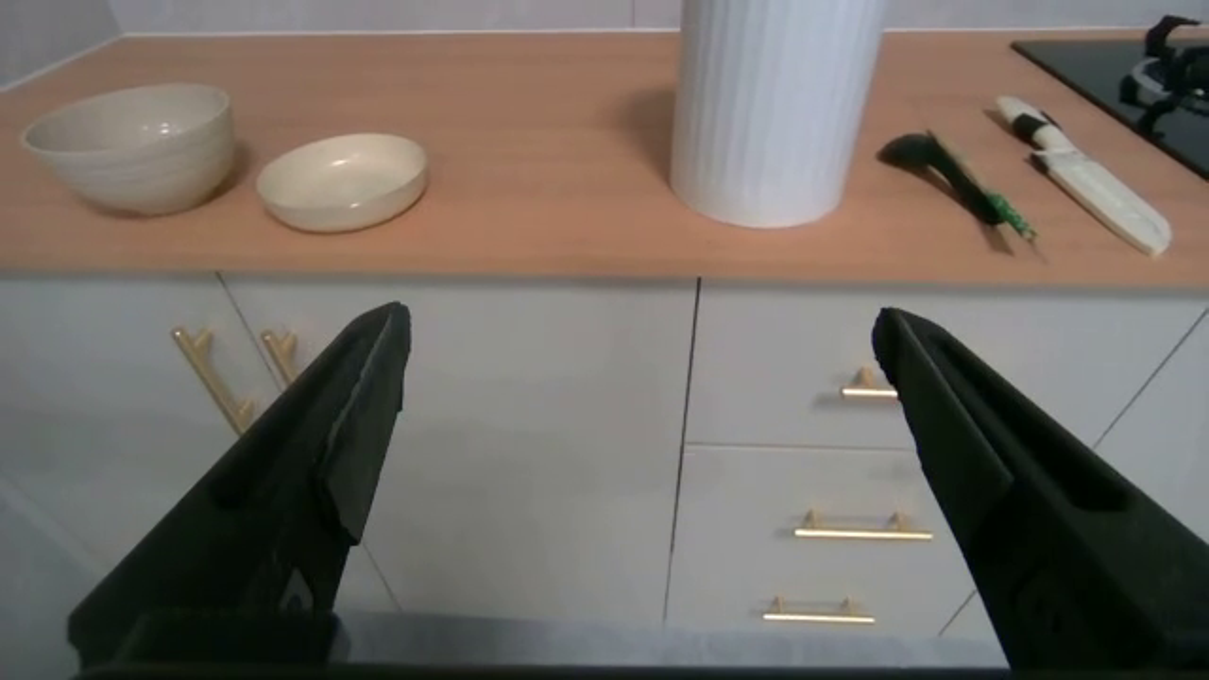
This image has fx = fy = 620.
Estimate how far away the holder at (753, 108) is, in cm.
41.9
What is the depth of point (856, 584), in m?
0.78
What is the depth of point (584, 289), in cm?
46.1
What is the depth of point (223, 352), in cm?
52.8
